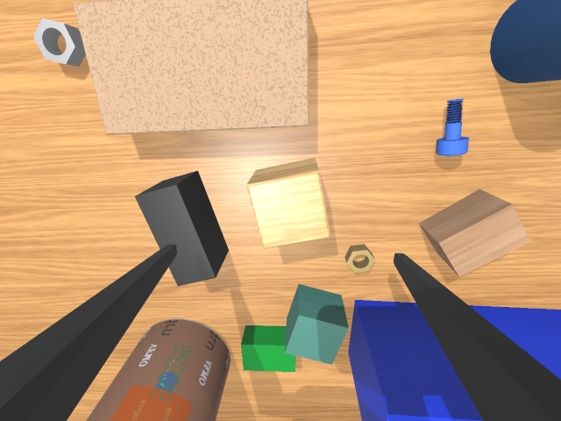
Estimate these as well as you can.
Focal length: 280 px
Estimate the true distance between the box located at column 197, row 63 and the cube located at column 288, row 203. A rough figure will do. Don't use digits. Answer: eight centimetres
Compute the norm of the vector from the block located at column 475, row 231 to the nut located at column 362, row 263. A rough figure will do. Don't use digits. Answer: seven centimetres
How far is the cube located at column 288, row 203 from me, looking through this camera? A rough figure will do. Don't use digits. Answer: fourteen centimetres
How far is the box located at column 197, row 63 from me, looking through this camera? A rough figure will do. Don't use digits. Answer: thirteen centimetres
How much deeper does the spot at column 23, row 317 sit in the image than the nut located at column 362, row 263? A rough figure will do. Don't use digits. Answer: four centimetres
